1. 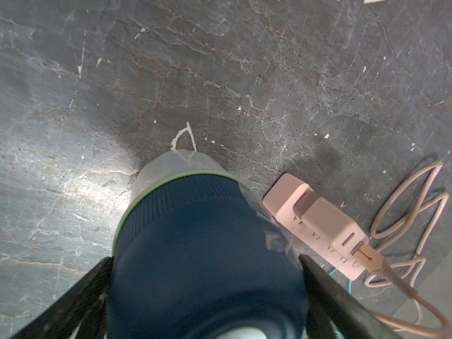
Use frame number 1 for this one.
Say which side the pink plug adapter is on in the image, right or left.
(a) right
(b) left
a
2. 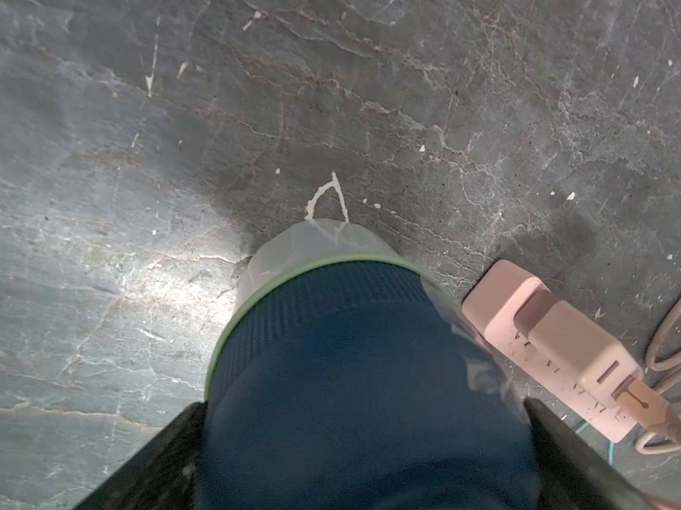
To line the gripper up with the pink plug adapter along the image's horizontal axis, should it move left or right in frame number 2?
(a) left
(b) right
b
